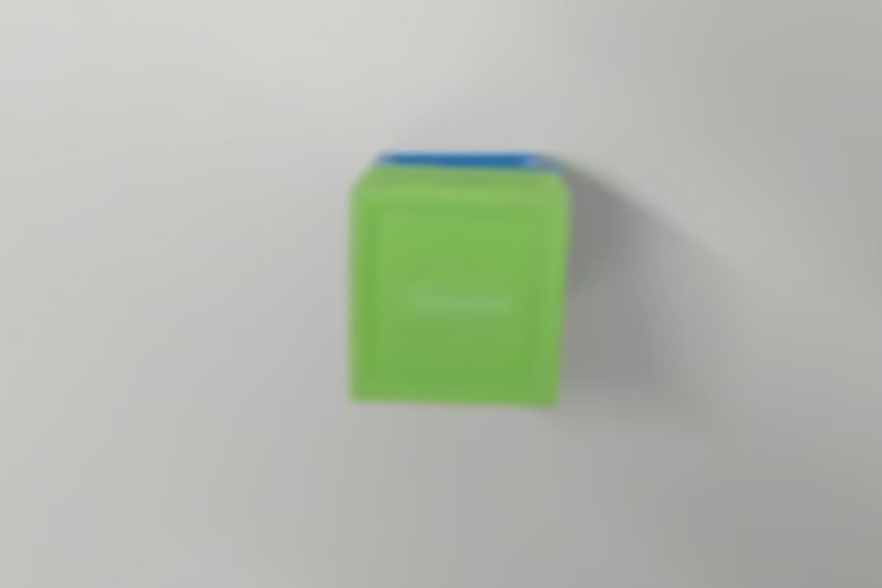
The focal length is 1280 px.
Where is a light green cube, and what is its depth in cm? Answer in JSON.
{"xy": [457, 231], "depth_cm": 31.6}
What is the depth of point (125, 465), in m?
0.447
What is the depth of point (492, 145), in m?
0.417
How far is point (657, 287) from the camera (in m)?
0.430
